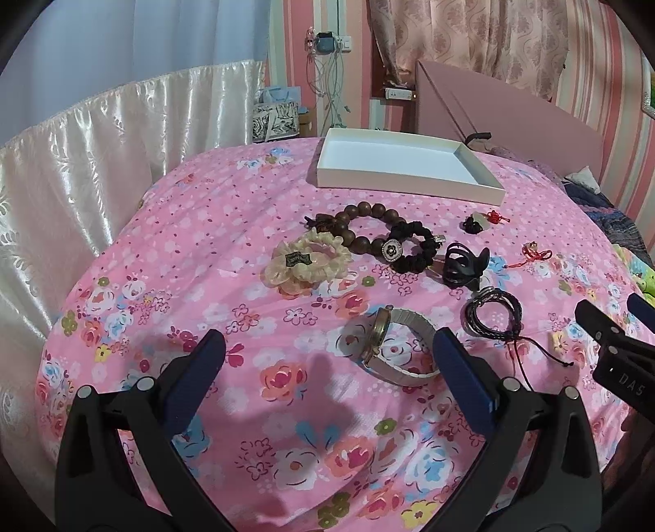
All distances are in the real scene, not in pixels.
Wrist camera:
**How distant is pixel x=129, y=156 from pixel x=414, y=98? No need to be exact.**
about 1.32 m

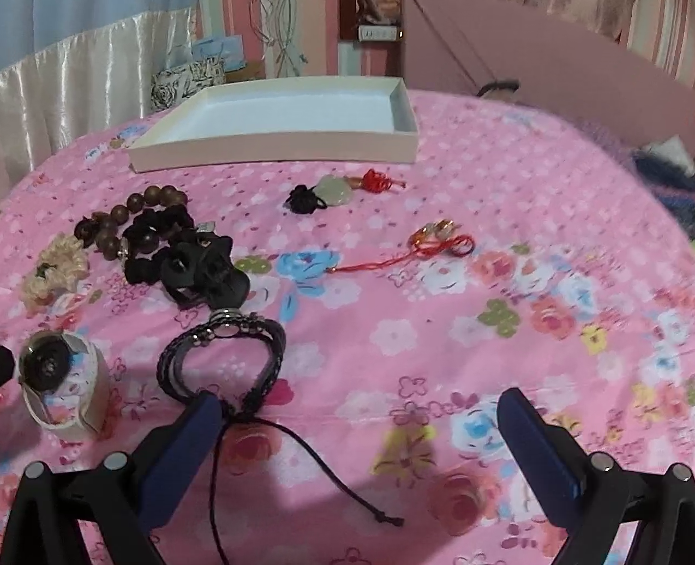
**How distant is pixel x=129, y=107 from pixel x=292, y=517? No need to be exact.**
about 0.92 m

